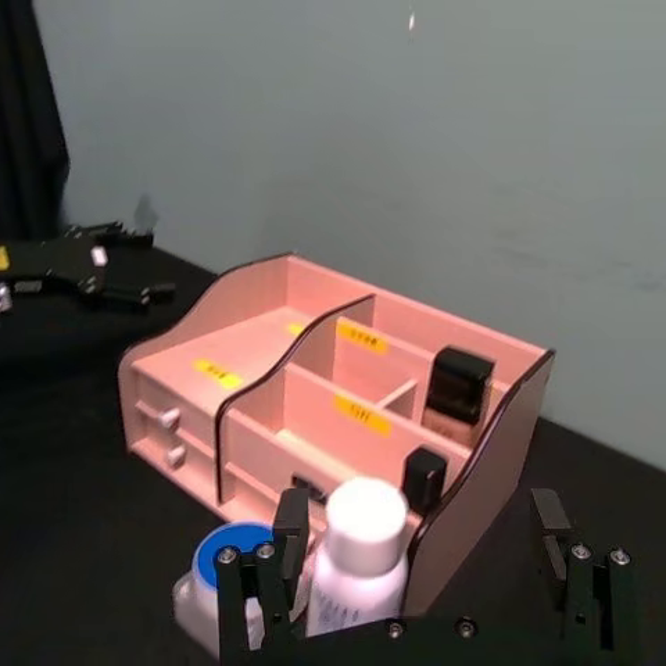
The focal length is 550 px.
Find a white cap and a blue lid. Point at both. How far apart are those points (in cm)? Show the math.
White cap: pixel (366, 509), depth ≈ 23.6 cm
Blue lid: pixel (244, 534), depth ≈ 32.5 cm
Gap in the image plane ≈ 8.9 cm
Depth gap = 32.5 - 23.6 = 8.9 cm
Straight-line distance = √(gap in the image plane² + depth gap²) = √(8.9² + 8.9²) = 12.6 cm
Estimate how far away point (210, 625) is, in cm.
29.8
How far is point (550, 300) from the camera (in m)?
0.554
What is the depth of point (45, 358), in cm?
56.2
